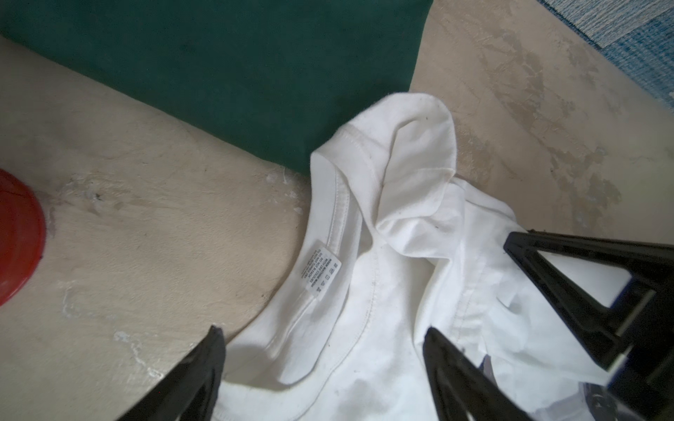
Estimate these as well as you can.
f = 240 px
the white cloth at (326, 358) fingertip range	9.9 cm
